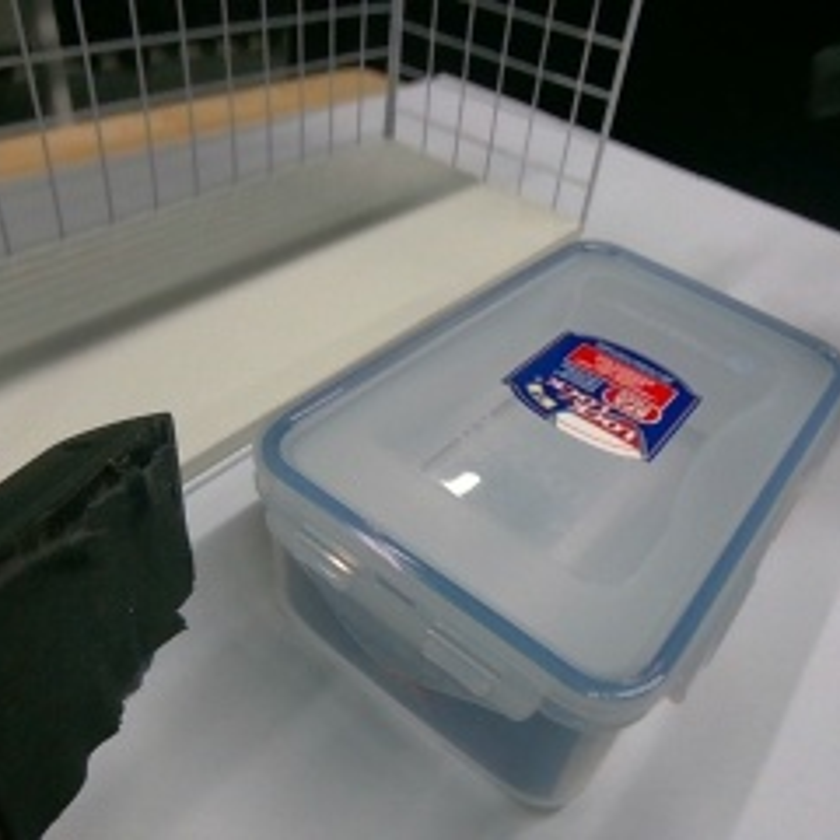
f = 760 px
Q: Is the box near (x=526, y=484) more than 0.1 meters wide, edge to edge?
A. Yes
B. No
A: A. Yes
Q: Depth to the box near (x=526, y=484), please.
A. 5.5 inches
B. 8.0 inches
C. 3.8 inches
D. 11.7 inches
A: B. 8.0 inches
